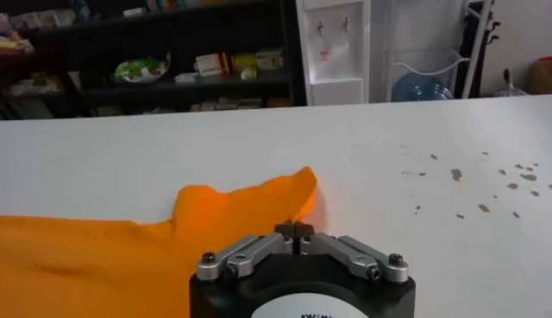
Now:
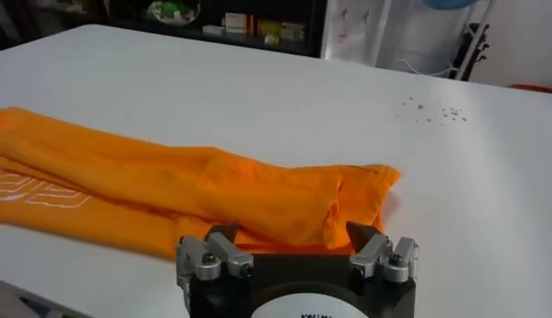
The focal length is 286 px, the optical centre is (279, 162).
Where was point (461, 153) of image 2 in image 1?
out of view
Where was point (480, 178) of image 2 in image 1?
out of view
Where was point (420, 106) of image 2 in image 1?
[455, 172]
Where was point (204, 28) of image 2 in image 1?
[177, 78]
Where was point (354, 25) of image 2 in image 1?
[335, 37]
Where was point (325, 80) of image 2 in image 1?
[284, 149]
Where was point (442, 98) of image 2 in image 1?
[488, 143]
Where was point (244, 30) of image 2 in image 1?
[219, 70]
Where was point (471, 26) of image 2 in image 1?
[472, 6]
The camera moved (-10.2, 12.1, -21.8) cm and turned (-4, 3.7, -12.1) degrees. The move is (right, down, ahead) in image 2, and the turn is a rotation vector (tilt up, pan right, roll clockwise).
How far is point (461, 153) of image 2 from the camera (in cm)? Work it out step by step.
In image 1: out of view, so can't triangulate
Depth by eye: about 40.0 cm
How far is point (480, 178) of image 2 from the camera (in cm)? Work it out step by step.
In image 1: out of view, so can't triangulate
Depth by eye: about 36.2 cm
